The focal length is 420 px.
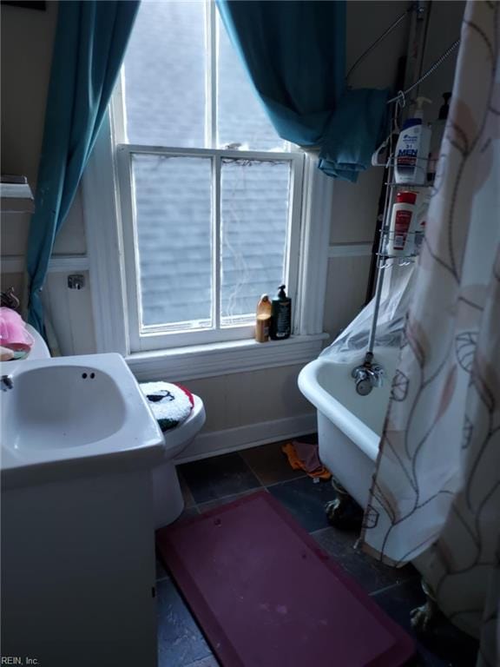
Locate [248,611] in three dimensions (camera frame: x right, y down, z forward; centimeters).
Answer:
(0, 86, 130)

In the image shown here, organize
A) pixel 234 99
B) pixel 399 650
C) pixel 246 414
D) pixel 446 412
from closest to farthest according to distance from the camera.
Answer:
1. pixel 446 412
2. pixel 399 650
3. pixel 234 99
4. pixel 246 414

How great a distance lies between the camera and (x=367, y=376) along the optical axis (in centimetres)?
167

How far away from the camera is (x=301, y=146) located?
1708 mm

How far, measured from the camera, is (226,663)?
45.5 inches

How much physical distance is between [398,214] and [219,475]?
131 cm

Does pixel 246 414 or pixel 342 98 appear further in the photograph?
pixel 246 414

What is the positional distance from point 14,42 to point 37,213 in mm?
490

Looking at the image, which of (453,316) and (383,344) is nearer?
(453,316)

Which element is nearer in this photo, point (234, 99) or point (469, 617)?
point (469, 617)

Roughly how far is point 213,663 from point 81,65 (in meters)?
1.77

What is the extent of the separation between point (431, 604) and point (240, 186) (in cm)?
162

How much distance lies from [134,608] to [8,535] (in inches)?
13.3

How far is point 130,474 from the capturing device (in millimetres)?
789

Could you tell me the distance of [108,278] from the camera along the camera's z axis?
5.25 ft

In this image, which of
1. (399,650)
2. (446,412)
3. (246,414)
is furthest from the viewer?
(246,414)

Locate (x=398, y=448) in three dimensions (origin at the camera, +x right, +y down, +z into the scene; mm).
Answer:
(305, 237, 870)

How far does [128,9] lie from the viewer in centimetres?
128

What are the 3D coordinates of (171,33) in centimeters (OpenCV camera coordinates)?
(-28, -107, 150)

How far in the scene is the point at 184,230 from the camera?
68.2 inches

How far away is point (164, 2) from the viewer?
1463mm

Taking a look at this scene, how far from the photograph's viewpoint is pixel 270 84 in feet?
5.09

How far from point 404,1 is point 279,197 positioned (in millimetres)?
899
